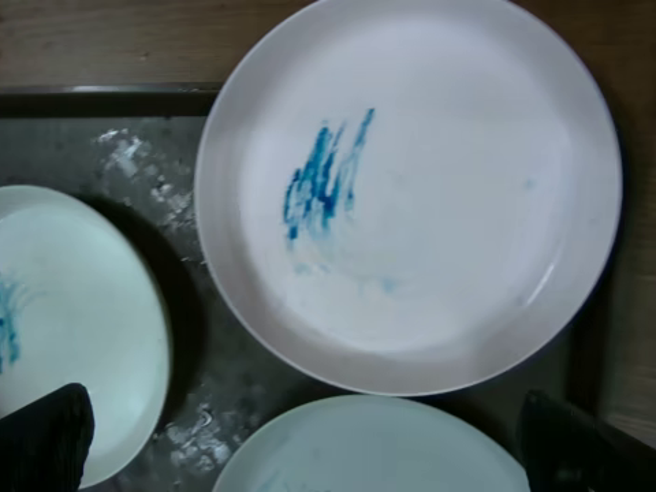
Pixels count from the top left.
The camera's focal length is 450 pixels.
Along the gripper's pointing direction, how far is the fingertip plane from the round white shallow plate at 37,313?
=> Something like 0.163 m.
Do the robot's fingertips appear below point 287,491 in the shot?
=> No.
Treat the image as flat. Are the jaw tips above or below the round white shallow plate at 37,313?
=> In the image, the jaw tips are below the round white shallow plate at 37,313.
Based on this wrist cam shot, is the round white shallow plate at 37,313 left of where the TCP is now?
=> yes
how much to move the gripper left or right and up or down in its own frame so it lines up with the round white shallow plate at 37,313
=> Go 0.171 m to the left and 0.085 m down.
